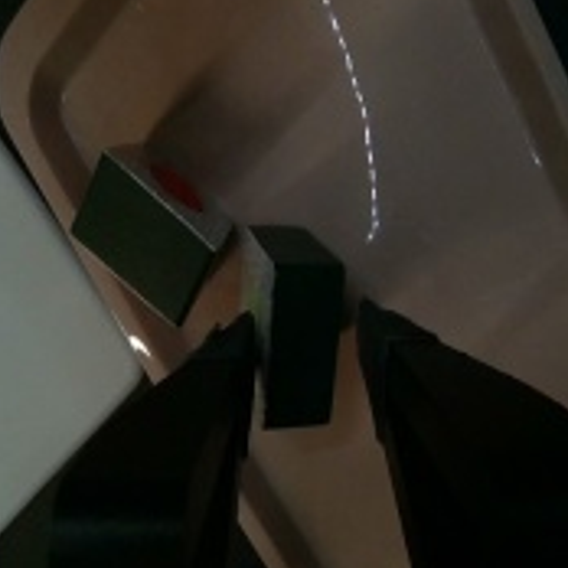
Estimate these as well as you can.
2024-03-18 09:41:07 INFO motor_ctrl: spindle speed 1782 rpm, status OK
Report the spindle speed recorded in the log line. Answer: 1782 rpm
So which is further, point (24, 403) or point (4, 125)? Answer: point (24, 403)
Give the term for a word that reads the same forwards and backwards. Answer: A palindrome
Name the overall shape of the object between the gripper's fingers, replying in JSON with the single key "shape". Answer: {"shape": "rectangular block"}
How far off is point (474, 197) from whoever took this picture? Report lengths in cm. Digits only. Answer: 16.8
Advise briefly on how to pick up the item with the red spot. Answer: Grip it gently by opposite sides.
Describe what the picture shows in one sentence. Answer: In dim light, a gripper's two dark fingers straddle a dark block in a pinkish tray, with another dark-sided block bearing a red spot lying next to it.
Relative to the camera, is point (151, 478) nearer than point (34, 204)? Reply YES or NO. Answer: YES.
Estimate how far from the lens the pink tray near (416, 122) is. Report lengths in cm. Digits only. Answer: 16.4
